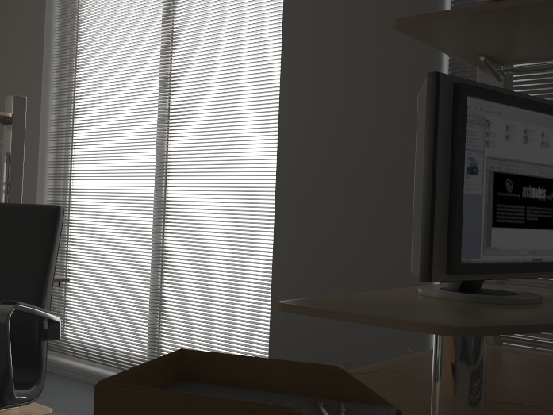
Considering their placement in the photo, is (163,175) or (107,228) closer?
(163,175)

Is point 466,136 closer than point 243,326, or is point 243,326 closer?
point 466,136

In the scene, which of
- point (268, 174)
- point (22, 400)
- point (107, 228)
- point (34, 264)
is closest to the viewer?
point (22, 400)

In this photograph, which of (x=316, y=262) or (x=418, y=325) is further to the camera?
(x=316, y=262)

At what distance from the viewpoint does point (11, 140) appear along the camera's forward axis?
10.8ft

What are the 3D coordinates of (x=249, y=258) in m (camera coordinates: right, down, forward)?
(-0.14, 0.26, 3.55)

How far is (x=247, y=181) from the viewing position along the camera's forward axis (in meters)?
3.74

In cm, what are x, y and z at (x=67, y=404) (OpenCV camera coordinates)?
(-111, 104, 369)

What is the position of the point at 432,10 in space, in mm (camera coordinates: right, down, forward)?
(642, -810, 2925)

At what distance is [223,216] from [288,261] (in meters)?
0.65

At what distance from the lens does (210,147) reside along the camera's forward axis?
3913 mm

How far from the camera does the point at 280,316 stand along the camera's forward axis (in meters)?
3.34

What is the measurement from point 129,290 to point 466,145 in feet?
10.8

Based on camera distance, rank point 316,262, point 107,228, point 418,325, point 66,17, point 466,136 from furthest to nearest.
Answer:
1. point 66,17
2. point 107,228
3. point 316,262
4. point 466,136
5. point 418,325

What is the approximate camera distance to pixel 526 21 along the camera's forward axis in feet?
4.79

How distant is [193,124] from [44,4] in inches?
64.6

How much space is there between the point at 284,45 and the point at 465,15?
2024 mm

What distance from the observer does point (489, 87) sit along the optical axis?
53.7 inches

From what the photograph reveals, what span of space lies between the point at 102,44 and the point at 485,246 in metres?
3.71

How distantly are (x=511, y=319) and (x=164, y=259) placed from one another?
314 centimetres

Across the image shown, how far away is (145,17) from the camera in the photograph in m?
4.14

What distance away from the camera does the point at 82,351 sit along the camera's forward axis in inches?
172

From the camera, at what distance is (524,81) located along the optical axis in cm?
276
